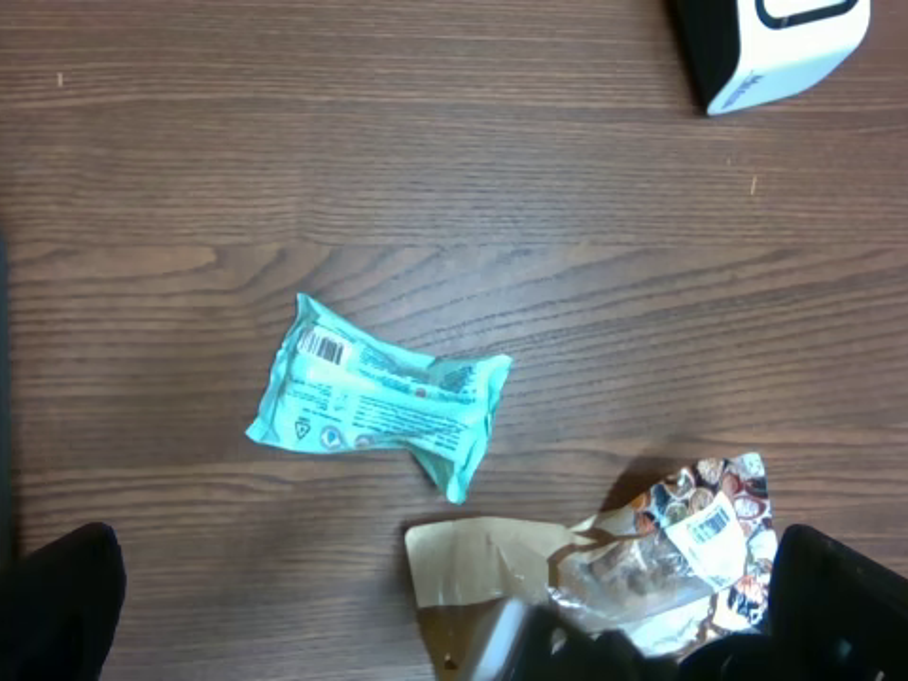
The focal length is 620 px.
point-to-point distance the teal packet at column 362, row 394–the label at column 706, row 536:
19 cm
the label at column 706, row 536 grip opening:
3 cm
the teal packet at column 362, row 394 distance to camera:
33 cm
